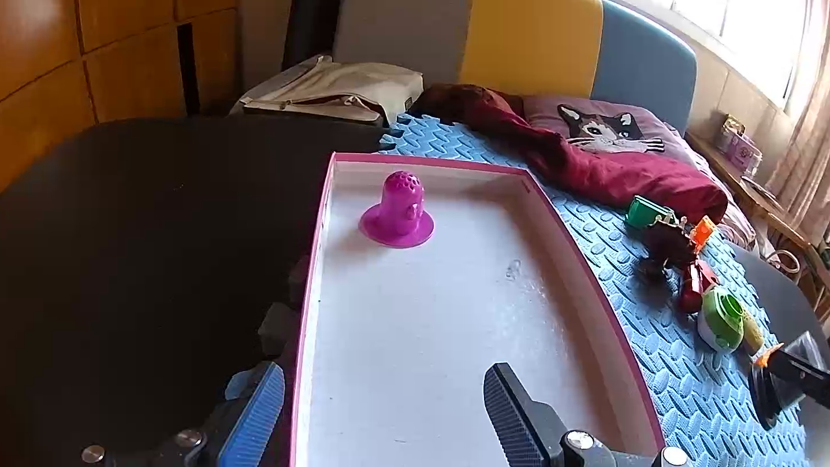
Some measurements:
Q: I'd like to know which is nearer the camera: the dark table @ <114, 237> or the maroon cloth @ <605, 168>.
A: dark table
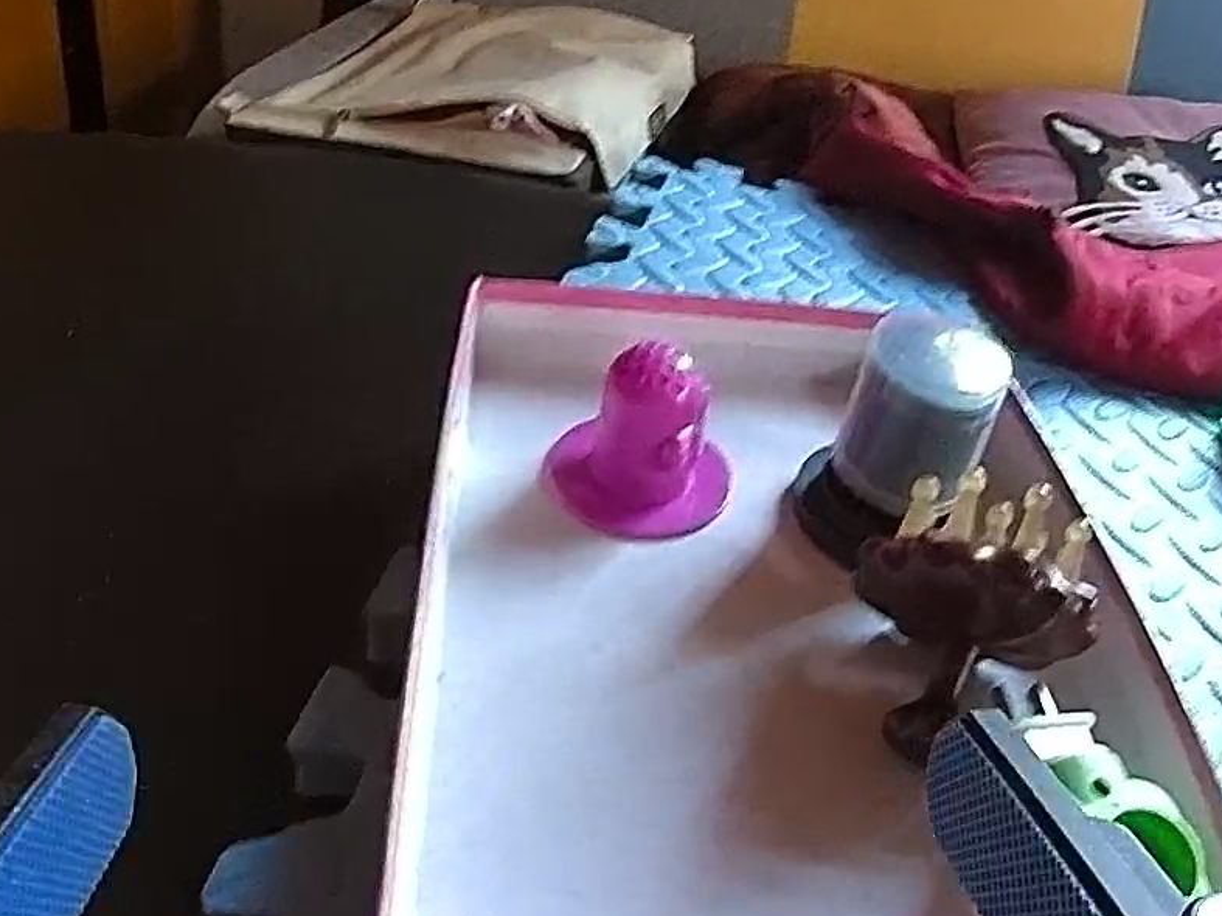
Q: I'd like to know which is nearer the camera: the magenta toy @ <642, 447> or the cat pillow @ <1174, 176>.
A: magenta toy
